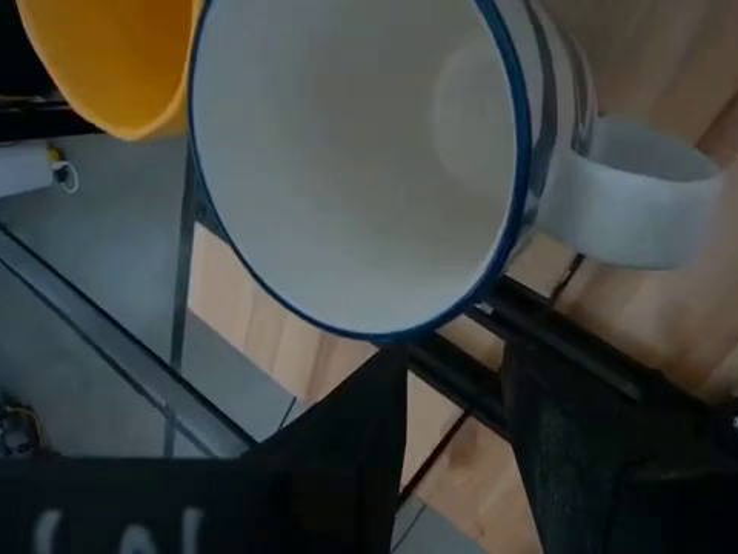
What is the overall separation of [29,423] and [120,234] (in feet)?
7.298

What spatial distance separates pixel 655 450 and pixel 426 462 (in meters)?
0.284

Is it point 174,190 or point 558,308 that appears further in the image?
point 174,190

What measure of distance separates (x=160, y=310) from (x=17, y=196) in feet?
3.403

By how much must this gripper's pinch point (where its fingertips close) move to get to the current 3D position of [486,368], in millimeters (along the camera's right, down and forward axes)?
(45, 31, 167)

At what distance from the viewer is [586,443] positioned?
2.55 inches

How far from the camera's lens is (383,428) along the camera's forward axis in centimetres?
7.4

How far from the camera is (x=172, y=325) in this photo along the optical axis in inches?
84.07

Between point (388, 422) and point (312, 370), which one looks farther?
point (312, 370)

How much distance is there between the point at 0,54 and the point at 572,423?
2315mm

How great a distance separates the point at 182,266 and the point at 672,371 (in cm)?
193.5

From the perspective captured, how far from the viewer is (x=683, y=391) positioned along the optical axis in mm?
215

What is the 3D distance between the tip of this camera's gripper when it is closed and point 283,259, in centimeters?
5.0

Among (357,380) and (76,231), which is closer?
(357,380)

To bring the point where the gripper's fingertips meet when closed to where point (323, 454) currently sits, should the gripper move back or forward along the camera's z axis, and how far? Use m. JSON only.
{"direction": "back", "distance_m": 0.047}

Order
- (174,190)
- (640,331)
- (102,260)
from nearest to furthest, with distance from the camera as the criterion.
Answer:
(640,331) < (174,190) < (102,260)

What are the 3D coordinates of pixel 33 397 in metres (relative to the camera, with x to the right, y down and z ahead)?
(-2.105, 0.763, 3.330)

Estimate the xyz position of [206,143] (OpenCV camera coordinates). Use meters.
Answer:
(-0.037, -0.031, 0.119)

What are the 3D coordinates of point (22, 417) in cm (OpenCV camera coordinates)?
(-231.6, 94.8, 355.5)

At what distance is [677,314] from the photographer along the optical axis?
209 mm

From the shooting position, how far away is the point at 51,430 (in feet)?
11.029

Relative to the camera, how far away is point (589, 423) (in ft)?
0.215

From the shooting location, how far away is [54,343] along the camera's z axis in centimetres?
281.9

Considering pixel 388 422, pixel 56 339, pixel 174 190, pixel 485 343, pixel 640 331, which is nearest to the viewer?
pixel 388 422

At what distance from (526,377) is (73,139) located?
2.397 meters

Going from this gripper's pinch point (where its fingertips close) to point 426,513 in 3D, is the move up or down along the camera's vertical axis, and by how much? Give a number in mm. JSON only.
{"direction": "down", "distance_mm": 147}

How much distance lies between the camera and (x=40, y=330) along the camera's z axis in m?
2.857
